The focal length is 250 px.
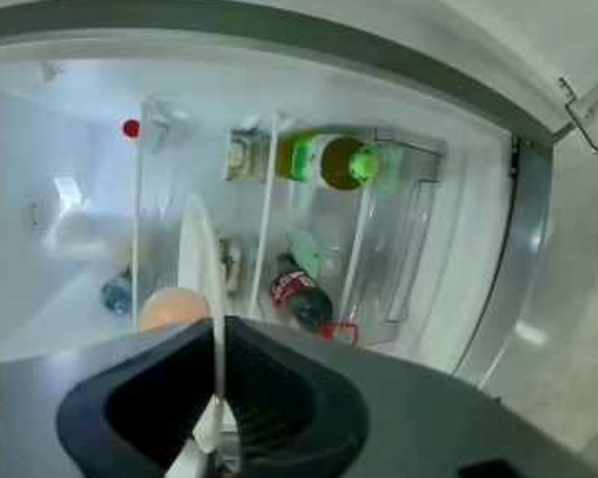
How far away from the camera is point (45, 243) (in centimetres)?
31.7

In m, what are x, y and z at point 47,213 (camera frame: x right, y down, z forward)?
(-0.452, -0.032, 0.307)

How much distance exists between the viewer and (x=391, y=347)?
0.521 meters

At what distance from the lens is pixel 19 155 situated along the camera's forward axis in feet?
0.703

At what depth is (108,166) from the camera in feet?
1.625

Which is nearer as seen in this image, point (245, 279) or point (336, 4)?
point (336, 4)

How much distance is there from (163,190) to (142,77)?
1.350ft

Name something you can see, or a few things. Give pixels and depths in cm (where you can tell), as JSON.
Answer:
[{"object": "egg", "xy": [171, 309], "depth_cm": 12.2}, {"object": "plate", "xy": [198, 256]}]

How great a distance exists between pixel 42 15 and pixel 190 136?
513mm

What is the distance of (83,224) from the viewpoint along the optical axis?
36.3cm

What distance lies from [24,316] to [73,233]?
0.609 ft

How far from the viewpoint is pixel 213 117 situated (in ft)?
1.320

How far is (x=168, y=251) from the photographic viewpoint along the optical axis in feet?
2.003

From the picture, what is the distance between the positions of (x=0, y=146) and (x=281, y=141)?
52.2 centimetres

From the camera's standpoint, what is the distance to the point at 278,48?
0.153 metres

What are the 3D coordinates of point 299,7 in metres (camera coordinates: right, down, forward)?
(0.010, -0.138, 0.118)

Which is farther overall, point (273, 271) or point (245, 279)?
point (273, 271)

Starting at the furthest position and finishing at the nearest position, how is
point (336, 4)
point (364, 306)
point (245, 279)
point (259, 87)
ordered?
1. point (245, 279)
2. point (364, 306)
3. point (259, 87)
4. point (336, 4)
